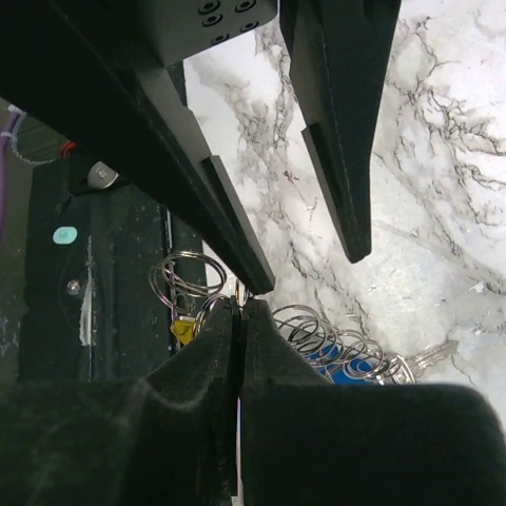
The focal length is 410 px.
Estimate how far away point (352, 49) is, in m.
0.080
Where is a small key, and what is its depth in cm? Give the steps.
Pixel: (411, 368)
Edges: (393, 373), (452, 354)
Size in pixels = √((452 - 393)² + (373 - 354)²) = 62 px
True size ≈ 3.6 cm
Distance = focal length · true size / size in pixels = 410 · 3.6 / 62 = 23.8 cm
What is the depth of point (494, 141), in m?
0.290
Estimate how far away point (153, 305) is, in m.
0.308
